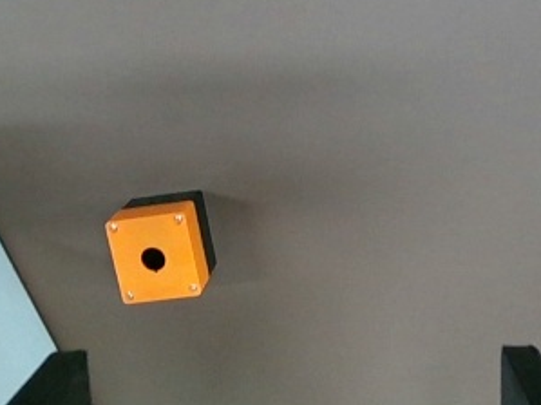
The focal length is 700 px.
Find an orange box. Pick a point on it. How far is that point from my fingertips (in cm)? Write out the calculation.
Where the fingertips would meet: at (296, 360), depth ≈ 16.4 cm
Orange box: at (160, 237), depth ≈ 60.8 cm
Forward = object depth - fingertip depth = 60.8 - 16.4 = 44.4 cm
Right of the fingertips ≈ -14.8 cm
Down from the fingertips ≈ 5.5 cm
Straight-line distance = √(forward² + right² + down²) = √(44.4² + (-14.8)² + 5.5²) = 47.1 cm
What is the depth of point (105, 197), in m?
0.671
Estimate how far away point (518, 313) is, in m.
0.671
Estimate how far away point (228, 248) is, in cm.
67.4
